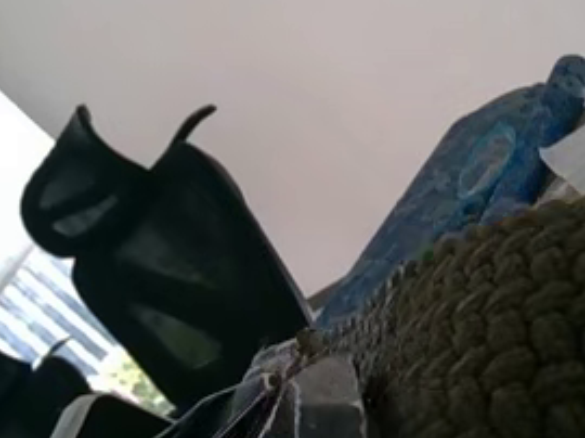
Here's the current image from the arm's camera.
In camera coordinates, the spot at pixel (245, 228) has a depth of 117cm.
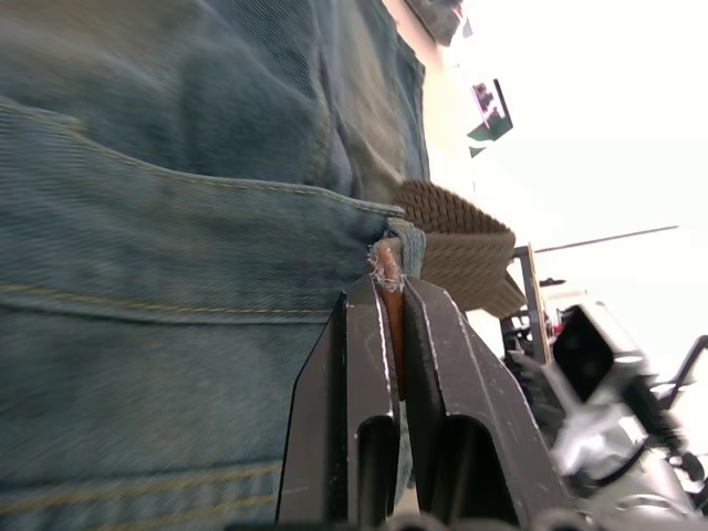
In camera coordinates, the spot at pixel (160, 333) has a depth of 11cm.
